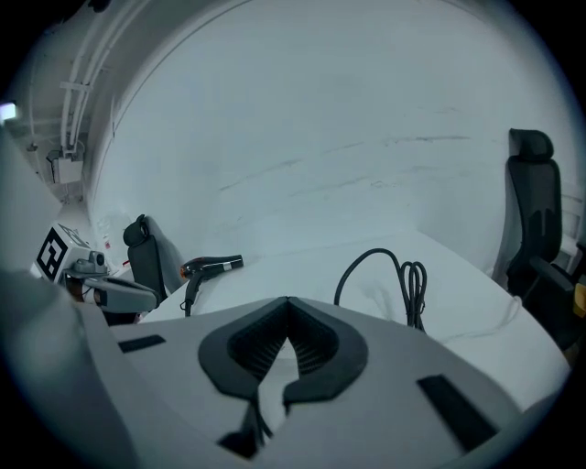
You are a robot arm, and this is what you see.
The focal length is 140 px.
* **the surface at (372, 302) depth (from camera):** 210 mm
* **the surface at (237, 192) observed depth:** 478 mm
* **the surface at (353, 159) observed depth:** 373 mm
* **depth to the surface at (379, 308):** 193 mm
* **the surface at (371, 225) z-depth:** 420 mm
